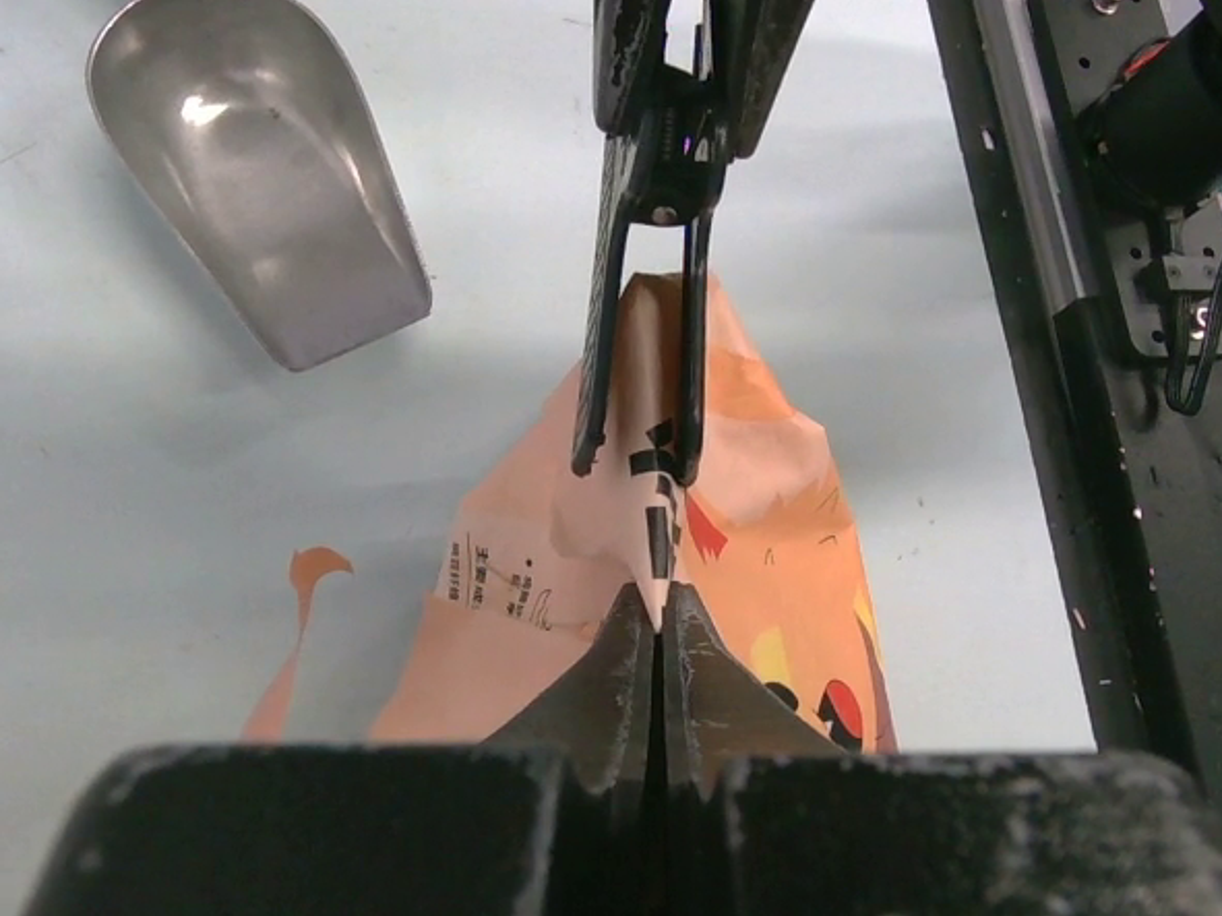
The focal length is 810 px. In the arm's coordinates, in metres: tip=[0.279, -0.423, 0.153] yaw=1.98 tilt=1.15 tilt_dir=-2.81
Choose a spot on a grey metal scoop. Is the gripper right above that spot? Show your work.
Grey metal scoop: pixel (228, 98)
Going straight down, the gripper lands at: (658, 592)
Error right in the image ≈ -0.138 m
Error up in the image ≈ 0.196 m
Image right, in the arm's axes = (cos(yaw), sin(yaw)) = (cos(1.98), sin(1.98)) = (-0.398, 0.917)
Image up, in the arm's axes = (-sin(yaw), cos(yaw)) = (-0.917, -0.398)
Move = error right * image right + error up * image up = -0.138 * (-0.398, 0.917) + 0.196 * (-0.917, -0.398) = (-0.125, -0.205) m
Target = tip + move = (0.279, -0.423) + (-0.125, -0.205) = (0.154, -0.628) m
Distance to move = sqrt((-0.125)^2 + (-0.205)^2) = 0.240 m
Lined up (within 0.02 m)? 0.240 >= 0.02, so no
